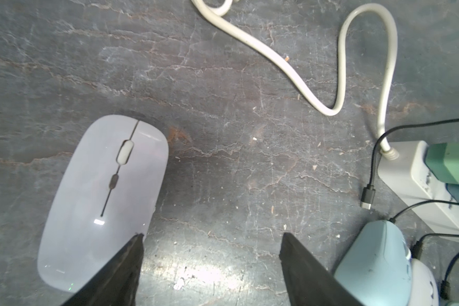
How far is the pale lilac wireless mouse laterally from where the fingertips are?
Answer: left by 6.5 centimetres
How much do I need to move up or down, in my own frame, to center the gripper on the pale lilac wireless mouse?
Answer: up by 1.4 centimetres
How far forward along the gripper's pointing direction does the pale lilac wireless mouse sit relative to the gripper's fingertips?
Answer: 2.1 centimetres
